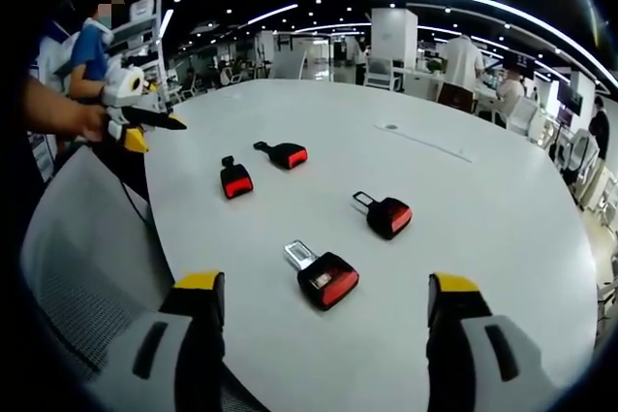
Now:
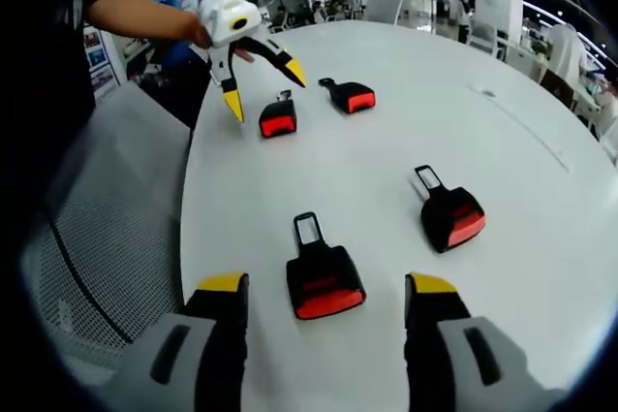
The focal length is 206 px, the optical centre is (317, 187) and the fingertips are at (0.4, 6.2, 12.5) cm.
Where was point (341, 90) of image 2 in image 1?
[278, 151]
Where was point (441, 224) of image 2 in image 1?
[383, 220]
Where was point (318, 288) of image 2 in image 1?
[327, 280]
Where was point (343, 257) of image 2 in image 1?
[334, 257]
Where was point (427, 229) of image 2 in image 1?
[374, 227]
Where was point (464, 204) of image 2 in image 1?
[393, 205]
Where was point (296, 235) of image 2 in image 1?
[290, 257]
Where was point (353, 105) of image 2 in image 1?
[291, 161]
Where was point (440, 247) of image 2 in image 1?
[387, 235]
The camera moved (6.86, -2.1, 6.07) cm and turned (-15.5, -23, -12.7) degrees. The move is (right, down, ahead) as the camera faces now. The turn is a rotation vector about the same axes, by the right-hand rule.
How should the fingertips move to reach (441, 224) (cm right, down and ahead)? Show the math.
Same point in image 1: (383, 220)
Lens distortion: too large to triangulate
Depth ≈ 13.8 cm
Right of the camera ≈ 9.6 cm
Down from the camera ≈ 2.9 cm
Offset = (right, down, depth) - fingertips = (9.6, 2.9, 13.8) - (0.4, 6.2, 12.5) = (9.2, -3.3, 1.3) cm
Between the fingers? no
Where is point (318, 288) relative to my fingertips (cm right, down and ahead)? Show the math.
Same point in image 1: (327, 280)
Lens distortion: small
Without the rotation = (327, 280) rotated by (15.5, 23, 12.7) degrees = (396, 233)
Disparity in x = 396 - 318 = 78 px
Pixels from centre = 396 - 317 = 79 px
Depth = (focal length * move right - pixels from centre * move ahead) / disparity = (206 * 6.86 - 79 * 6.07) / 78 = (1413.16 - 479.53) / 78 = 933.63 / 78 = 12.0 cm
Right of the camera ≈ 0.0 cm
Down from the camera ≈ 6.5 cm
Offset = (right, down, depth) - fingertips = (0.0, 6.5, 12.0) - (0.4, 6.2, 12.5) = (-0.4, 0.3, -0.5) cm
Between the fingers? yes
